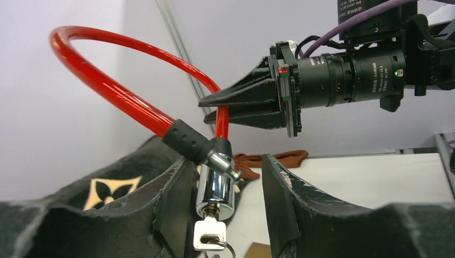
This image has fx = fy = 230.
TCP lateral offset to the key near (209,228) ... 1.0 cm to the left
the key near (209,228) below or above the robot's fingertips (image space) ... below
